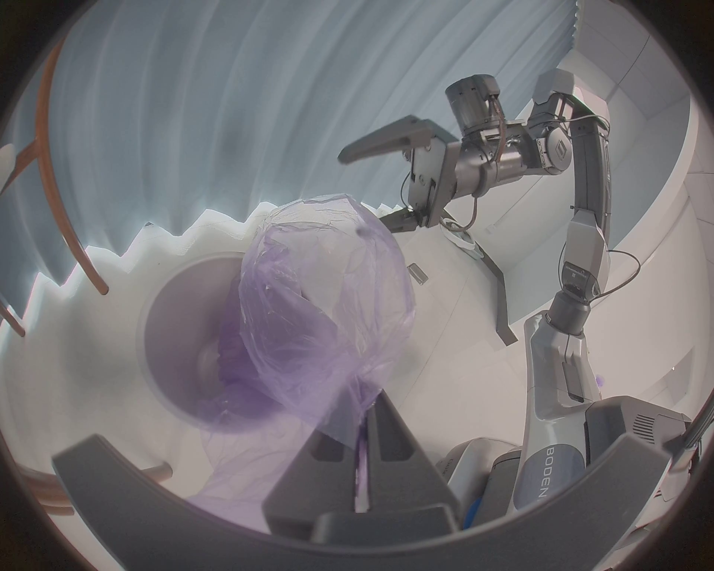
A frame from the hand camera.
> delta depth the spot at pixel (469, 315) vs the spot at pixel (240, 166)? Answer in a sentence.
The depth offset of the spot at pixel (469, 315) relative to the spot at pixel (240, 166) is 0.515 m.
> how far between the spot at pixel (187, 218) and the spot at pixel (469, 315)
Answer in a sentence.
The distance from the spot at pixel (187, 218) to the spot at pixel (469, 315) is 1.371 m.
> Estimate depth: the spot at pixel (235, 193). Answer in a sentence.
From the lens, the spot at pixel (235, 193) is about 0.571 m away.
> I'd like to know how much farther the spot at pixel (472, 321) is than the spot at pixel (293, 186) from where the camera is. Answer in a sentence.
With the spot at pixel (293, 186) set to zero depth, the spot at pixel (472, 321) sits at 0.245 m.
> Please give distance of the spot at pixel (293, 186) from the spot at pixel (235, 193). Reply in plain English.
Straight-line distance, the spot at pixel (293, 186) to the spot at pixel (235, 193): 0.250 m.
> The spot at pixel (190, 323) vs the spot at pixel (187, 218): is the first one nearer the camera? Answer yes or no.
Yes.
